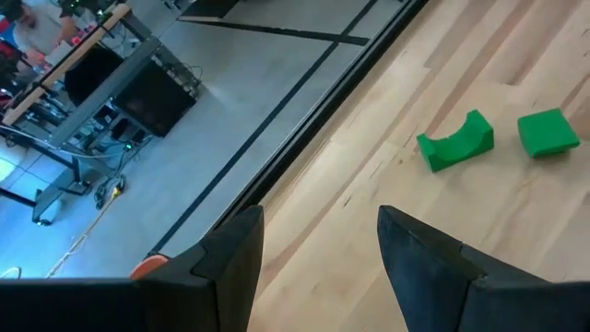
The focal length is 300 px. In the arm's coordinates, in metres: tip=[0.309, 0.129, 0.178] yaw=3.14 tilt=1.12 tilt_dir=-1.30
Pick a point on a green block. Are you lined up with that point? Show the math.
Green block: pixel (548, 135)
Spot straight below the gripper: (427, 325)
Gap right in the picture ≈ 0.136 m
Gap up in the picture ≈ 0.122 m
Picture right, in the arm's axes = (cos(yaw), sin(yaw)) = (cos(3.14), sin(3.14)) = (-1.000, 0.002)
Picture up, in the arm's axes = (-sin(yaw), cos(yaw)) = (-0.002, -1.000)
Move = gap right × picture right + gap up × picture up = 0.136 × (-1.000, 0.002) + 0.122 × (-0.002, -1.000) = (-0.136, -0.122) m
Goal = tip + move = (0.309, 0.129) + (-0.136, -0.122) = (0.173, 0.007) m
Distance to move = √((-0.136)² + (-0.122)²) = 0.183 m
Lined up (within 0.02 m)? 0.183 ≥ 0.02, so no
